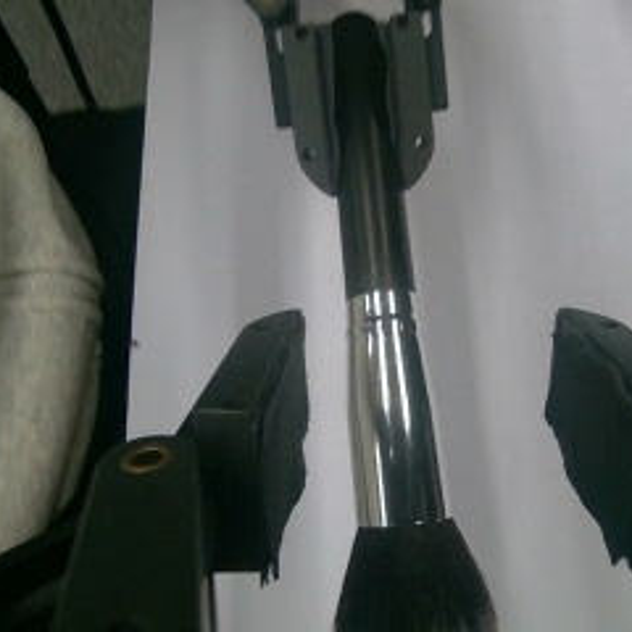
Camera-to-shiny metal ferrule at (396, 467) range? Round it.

Around 11 cm

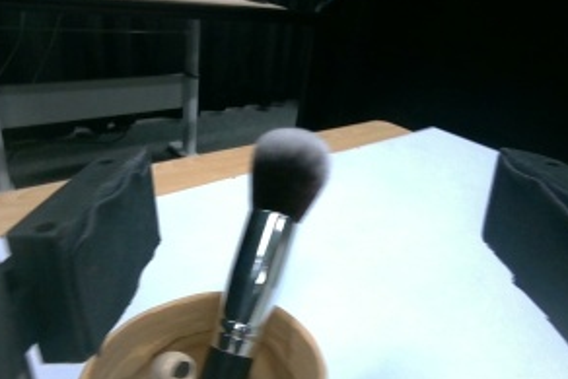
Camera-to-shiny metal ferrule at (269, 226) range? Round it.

Around 15 cm

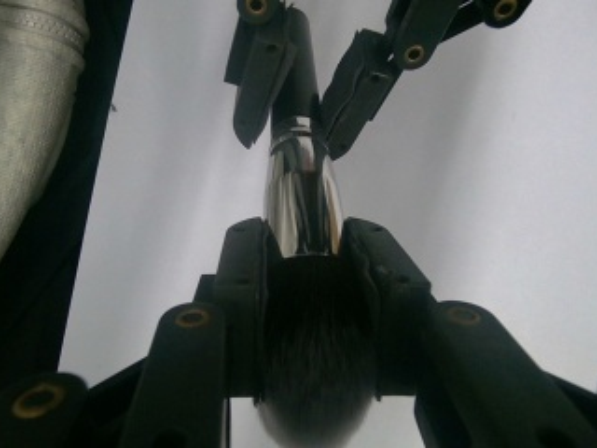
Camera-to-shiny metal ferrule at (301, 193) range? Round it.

Around 9 cm

